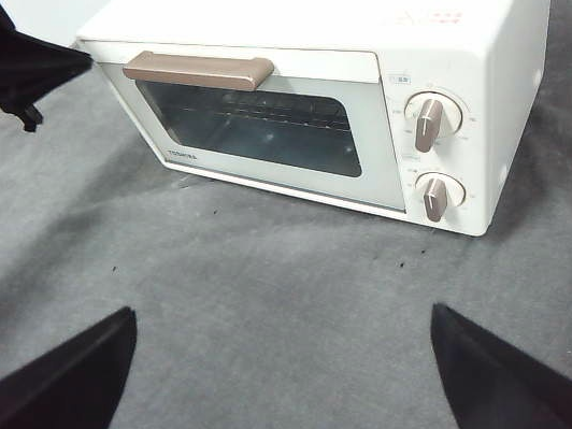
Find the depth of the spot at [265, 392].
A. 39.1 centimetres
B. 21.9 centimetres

A. 39.1 centimetres

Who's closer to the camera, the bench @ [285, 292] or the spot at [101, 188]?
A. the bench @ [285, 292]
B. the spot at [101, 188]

A. the bench @ [285, 292]

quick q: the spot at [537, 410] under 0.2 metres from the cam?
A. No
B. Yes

B. Yes

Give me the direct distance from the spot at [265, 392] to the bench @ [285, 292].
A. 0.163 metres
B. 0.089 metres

B. 0.089 metres

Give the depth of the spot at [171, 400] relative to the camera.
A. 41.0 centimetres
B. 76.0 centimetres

A. 41.0 centimetres

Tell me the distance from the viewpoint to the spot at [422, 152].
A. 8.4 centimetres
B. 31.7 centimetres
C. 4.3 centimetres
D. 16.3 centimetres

B. 31.7 centimetres

